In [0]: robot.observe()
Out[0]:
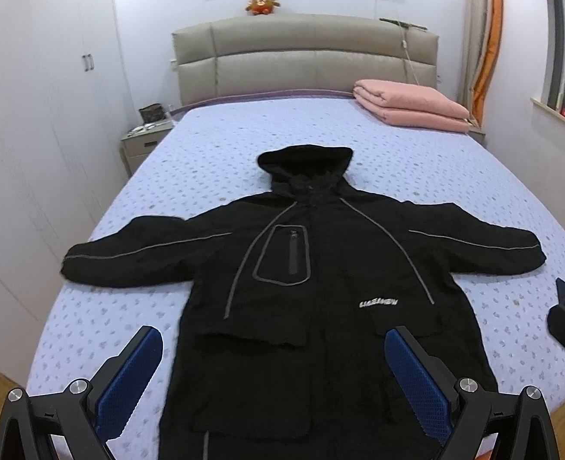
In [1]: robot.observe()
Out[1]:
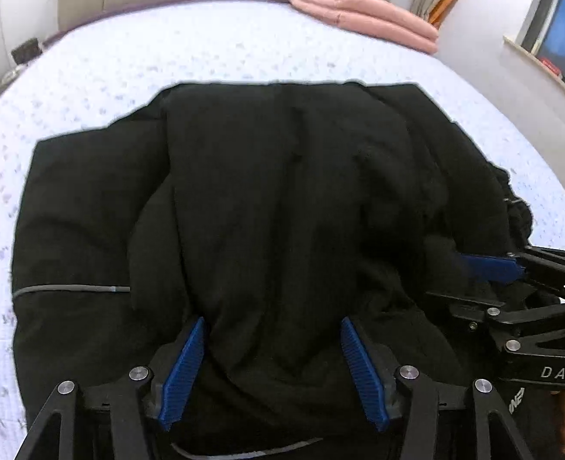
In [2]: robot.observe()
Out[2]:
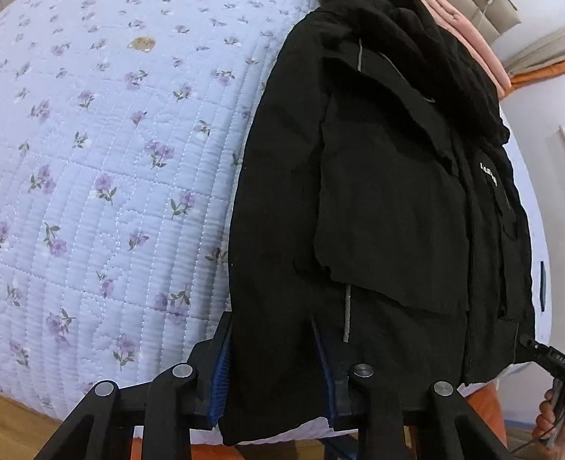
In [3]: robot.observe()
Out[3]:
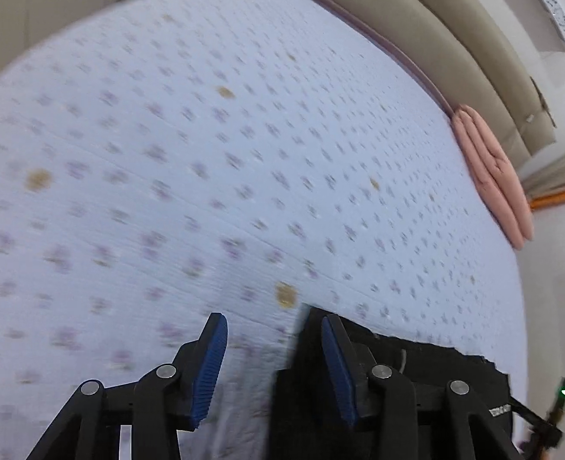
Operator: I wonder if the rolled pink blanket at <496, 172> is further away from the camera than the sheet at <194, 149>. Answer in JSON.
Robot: {"estimate": true}
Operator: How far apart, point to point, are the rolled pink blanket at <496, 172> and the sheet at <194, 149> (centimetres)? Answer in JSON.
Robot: {"estimate_cm": 104.7}
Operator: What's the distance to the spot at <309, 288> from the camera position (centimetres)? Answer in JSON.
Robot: {"estimate_cm": 23.1}
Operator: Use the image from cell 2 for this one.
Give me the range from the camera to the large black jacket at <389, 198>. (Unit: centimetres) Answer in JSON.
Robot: {"estimate_cm": 18.2}
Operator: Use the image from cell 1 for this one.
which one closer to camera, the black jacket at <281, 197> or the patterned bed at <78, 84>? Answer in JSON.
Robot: {"estimate": "black jacket"}
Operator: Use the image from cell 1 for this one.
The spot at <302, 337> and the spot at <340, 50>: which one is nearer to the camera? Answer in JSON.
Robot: {"estimate": "spot at <302, 337>"}
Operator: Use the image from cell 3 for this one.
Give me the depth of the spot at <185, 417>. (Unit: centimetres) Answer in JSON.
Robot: {"estimate_cm": 5.8}
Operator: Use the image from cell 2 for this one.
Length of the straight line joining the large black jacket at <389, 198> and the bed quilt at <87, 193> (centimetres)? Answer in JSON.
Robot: {"estimate_cm": 19.5}
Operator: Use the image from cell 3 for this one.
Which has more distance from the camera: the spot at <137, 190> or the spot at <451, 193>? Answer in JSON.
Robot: {"estimate": "spot at <451, 193>"}
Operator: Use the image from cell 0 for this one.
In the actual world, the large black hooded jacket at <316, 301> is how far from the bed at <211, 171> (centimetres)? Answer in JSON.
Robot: {"estimate_cm": 61.6}
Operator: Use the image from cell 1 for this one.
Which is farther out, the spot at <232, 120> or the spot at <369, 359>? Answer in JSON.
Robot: {"estimate": "spot at <232, 120>"}
